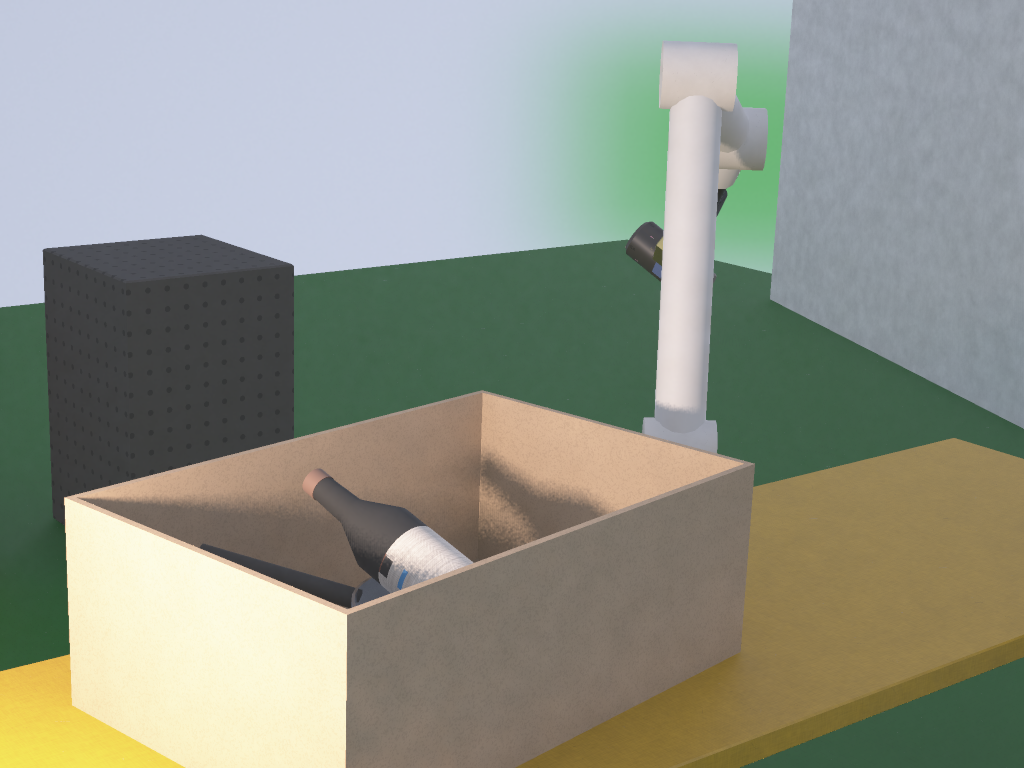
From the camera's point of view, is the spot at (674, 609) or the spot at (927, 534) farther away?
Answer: the spot at (927, 534)
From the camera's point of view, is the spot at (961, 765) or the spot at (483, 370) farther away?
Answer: the spot at (483, 370)
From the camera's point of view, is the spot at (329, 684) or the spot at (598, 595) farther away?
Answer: the spot at (598, 595)
